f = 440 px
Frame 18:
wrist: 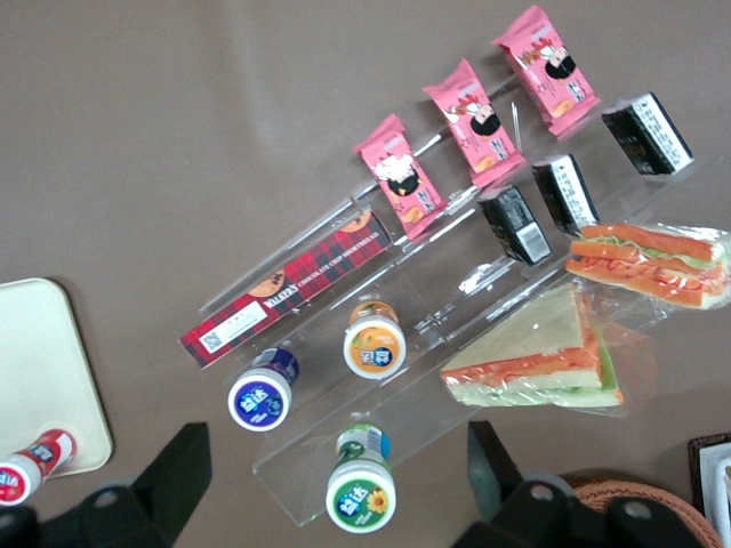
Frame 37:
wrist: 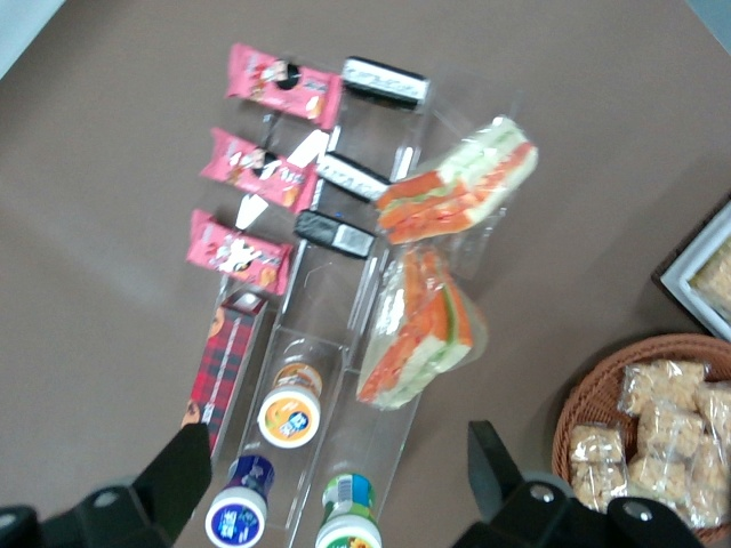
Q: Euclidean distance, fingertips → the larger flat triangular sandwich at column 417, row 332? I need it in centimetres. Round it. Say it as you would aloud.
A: Seventeen centimetres
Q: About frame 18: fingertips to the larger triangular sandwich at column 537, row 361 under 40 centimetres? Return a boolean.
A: True
